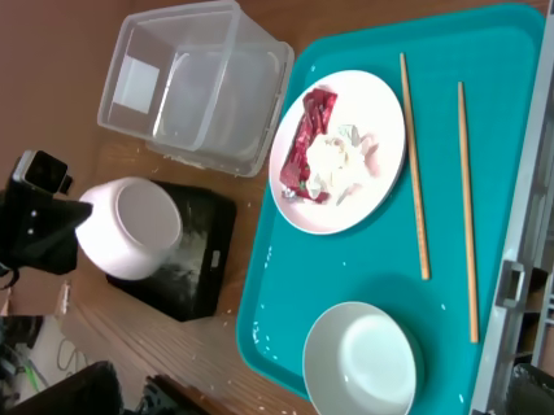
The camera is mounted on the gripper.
Left or right: where is the bowl at <360, 349> relative to the jaws?
right

How much should the hand move in the plane at right angles to the fingers to point right at the plate at <369, 108>? Answer in inches.
2.3 in to the right, 0.1 in up

Distance between end-effector fingertips and the white cup at <129, 234>? Answer in inches.
around 15.1 in

